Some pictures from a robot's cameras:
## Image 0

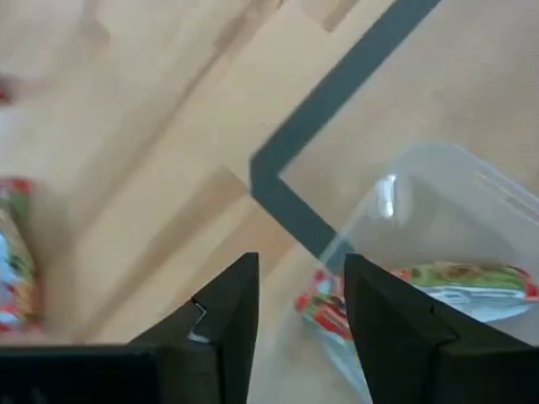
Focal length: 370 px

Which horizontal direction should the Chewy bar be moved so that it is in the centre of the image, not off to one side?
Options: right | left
right
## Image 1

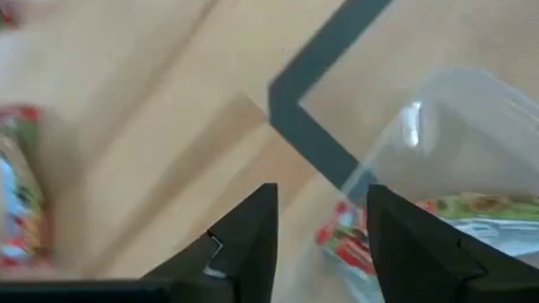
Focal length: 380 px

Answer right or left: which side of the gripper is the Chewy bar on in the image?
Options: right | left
left
